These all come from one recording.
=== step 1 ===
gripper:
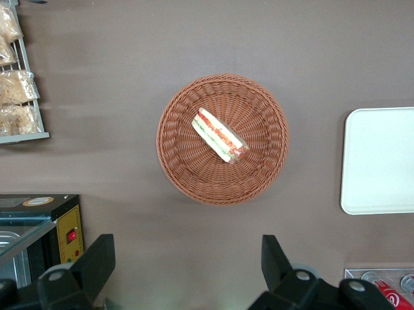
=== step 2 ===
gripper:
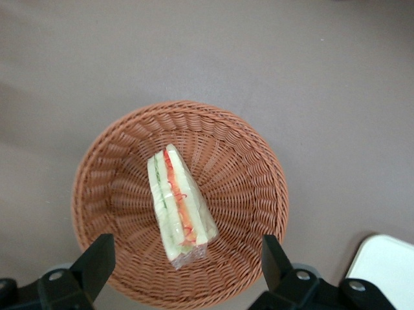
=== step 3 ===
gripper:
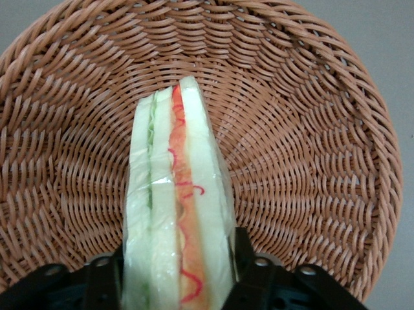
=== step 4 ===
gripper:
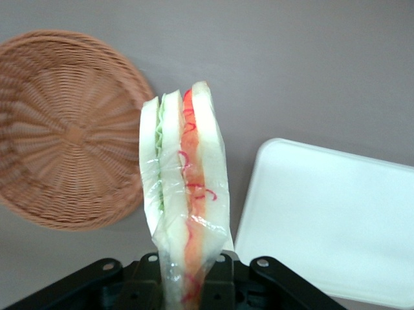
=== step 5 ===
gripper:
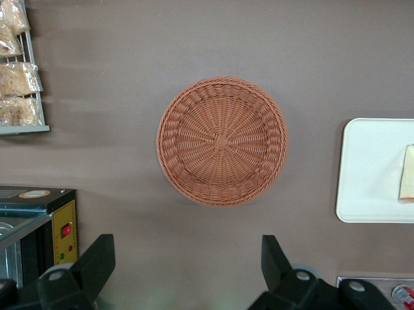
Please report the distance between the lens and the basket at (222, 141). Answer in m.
0.601
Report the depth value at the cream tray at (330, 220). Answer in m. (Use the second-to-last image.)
0.449
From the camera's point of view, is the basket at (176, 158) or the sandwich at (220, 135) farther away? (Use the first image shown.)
basket
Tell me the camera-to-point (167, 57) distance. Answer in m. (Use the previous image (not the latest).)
0.396
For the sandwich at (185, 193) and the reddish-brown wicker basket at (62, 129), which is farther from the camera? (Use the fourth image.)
reddish-brown wicker basket
